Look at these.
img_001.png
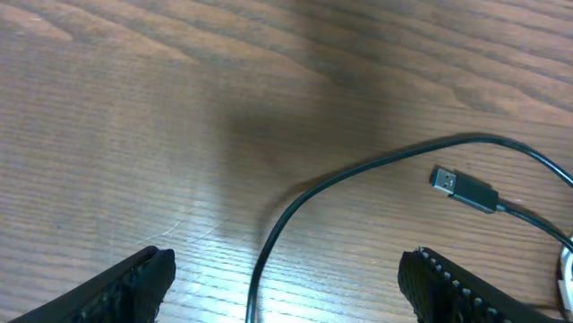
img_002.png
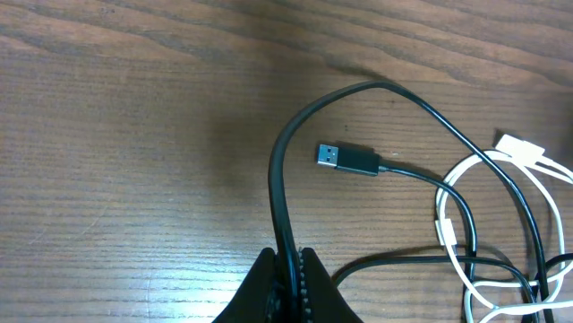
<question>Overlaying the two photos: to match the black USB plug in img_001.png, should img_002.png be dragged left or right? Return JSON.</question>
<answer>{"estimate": "right"}</answer>
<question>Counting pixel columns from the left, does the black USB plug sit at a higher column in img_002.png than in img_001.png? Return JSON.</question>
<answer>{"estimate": "no"}</answer>
